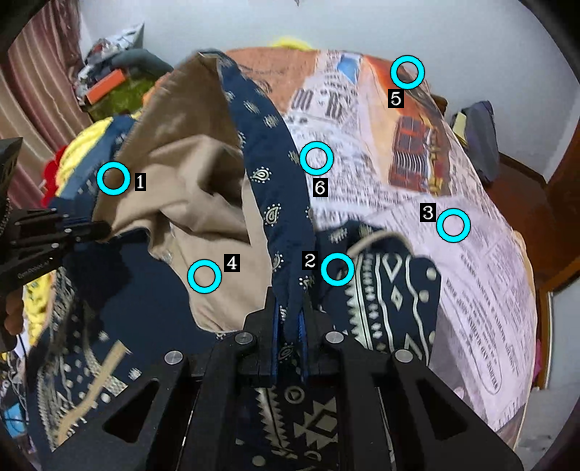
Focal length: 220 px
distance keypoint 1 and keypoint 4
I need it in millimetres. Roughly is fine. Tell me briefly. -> Estimated: 126 mm.
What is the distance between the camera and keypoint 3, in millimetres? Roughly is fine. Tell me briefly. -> Maybe 178 mm.
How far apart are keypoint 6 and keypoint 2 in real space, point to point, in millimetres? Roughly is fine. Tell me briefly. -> That's roughly 143 mm.
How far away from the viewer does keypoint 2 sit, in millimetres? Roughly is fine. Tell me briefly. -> Maybe 141 mm.
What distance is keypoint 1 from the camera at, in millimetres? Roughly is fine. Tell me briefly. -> I'd estimate 152 mm.
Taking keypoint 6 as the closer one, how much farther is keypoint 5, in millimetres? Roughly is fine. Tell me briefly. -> Keypoint 5 is farther by 183 mm.
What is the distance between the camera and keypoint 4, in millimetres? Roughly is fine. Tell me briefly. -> Estimated at 149 mm.
